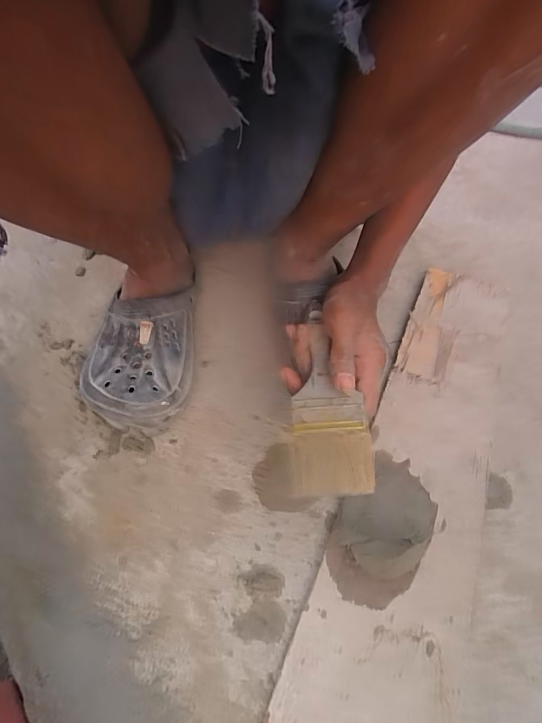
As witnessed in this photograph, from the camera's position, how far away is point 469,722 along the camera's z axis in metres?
0.276

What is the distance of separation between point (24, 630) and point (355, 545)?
25.8 centimetres

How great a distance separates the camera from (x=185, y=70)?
0.201 m

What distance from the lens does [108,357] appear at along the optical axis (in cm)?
42.1

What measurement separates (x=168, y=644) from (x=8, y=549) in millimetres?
161

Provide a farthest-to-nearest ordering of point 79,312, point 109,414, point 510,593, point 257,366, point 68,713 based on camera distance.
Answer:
1. point 79,312
2. point 257,366
3. point 109,414
4. point 510,593
5. point 68,713

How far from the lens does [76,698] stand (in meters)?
0.288

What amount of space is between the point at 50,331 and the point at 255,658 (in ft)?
1.322

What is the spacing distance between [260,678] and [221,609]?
0.052 m

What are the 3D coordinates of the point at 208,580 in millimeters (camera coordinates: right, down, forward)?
(-50, 175, 330)

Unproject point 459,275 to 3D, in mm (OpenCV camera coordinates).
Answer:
(238, -109, 523)

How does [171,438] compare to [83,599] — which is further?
[171,438]

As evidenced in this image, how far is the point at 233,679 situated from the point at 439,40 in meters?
0.411

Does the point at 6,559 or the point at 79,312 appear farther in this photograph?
the point at 79,312

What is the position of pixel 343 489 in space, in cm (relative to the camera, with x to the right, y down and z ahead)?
(5.2, 9.2, 29.6)

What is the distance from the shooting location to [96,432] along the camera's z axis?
1.353ft

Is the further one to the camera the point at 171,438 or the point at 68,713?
the point at 171,438

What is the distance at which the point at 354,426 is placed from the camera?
32.2 centimetres

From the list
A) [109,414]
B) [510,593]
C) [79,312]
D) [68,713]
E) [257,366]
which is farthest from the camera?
[79,312]

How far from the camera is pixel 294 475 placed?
30.5cm

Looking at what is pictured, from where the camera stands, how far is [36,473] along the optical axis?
1.284ft

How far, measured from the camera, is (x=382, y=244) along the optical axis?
0.383 meters

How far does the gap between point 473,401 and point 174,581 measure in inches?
12.68
